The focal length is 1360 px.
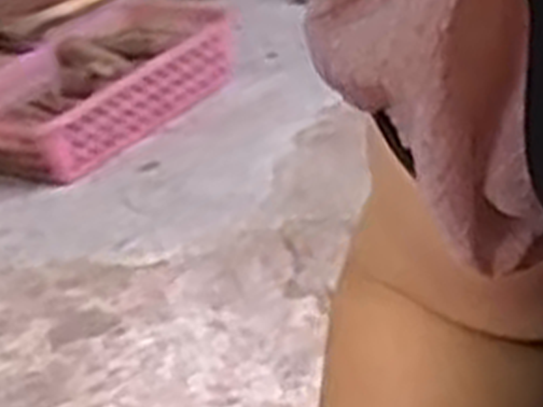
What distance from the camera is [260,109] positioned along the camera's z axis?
61.83 inches

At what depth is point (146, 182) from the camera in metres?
1.473

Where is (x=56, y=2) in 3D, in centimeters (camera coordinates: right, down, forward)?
(-32.7, -30.8, 211.6)

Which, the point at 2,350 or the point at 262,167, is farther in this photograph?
the point at 262,167

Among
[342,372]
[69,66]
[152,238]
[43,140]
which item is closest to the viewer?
[342,372]

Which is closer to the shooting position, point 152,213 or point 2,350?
point 2,350

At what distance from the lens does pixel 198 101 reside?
1615mm

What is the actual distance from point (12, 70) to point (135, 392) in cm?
68.7

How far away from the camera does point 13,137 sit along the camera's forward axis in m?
1.495

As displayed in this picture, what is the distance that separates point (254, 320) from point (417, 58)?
3.263 ft

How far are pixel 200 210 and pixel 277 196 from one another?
0.254 feet

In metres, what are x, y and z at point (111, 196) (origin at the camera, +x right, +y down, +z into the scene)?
(-0.169, -0.008, 1.471)

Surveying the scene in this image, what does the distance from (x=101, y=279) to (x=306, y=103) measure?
0.380 meters

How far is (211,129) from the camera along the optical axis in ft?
5.091

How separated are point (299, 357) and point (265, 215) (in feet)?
0.845

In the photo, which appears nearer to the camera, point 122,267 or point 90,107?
point 122,267

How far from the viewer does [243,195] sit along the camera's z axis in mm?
1395

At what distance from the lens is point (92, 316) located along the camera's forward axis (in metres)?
1.242

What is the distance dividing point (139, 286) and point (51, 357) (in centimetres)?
11.7

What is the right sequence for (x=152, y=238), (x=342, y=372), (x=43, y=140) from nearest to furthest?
1. (x=342, y=372)
2. (x=152, y=238)
3. (x=43, y=140)

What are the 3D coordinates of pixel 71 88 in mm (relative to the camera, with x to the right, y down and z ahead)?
(-243, -141, 1695)

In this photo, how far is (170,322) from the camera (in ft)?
3.947

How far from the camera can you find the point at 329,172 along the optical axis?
4.573 ft
